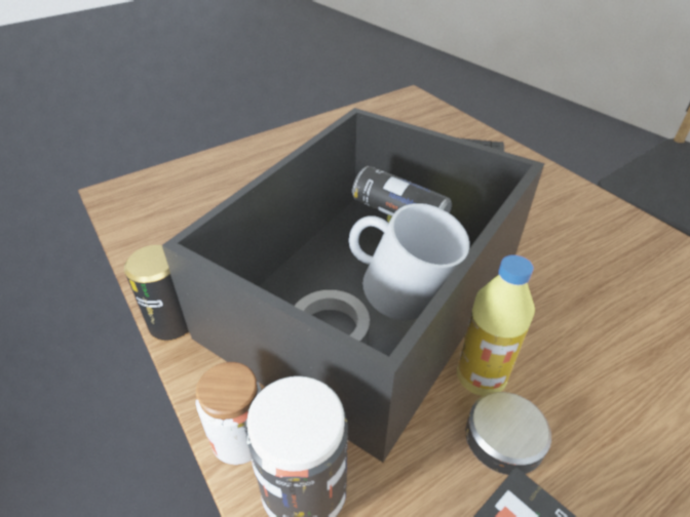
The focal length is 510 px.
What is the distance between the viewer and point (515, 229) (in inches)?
27.44

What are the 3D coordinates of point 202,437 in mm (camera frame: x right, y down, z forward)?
(-163, 206, 573)

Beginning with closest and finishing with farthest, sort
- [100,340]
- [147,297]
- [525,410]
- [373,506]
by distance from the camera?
[373,506] → [525,410] → [147,297] → [100,340]

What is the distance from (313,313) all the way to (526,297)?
29.4 cm

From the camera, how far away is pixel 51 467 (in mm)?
1262

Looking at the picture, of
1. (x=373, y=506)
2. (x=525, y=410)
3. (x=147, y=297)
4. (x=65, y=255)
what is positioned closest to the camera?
(x=373, y=506)

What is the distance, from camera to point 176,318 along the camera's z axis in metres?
0.647

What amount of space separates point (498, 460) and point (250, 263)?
1.293ft

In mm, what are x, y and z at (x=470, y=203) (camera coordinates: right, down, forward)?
(189, -83, 773)

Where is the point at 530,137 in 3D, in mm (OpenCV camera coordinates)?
(887, -580, 2480)

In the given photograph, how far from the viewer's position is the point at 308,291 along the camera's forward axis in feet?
2.424

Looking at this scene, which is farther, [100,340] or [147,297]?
[100,340]

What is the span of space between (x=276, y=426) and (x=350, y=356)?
91 mm

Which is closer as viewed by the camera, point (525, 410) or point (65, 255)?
point (525, 410)

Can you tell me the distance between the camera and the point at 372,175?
2.369 ft

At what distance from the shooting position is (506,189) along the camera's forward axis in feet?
2.379

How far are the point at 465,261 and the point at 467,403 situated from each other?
0.184 metres

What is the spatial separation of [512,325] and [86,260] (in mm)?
1727

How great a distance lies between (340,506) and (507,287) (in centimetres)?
27.5

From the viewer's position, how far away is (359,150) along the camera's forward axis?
835mm

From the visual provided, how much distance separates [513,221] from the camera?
0.656 metres

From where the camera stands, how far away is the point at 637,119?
2546 mm
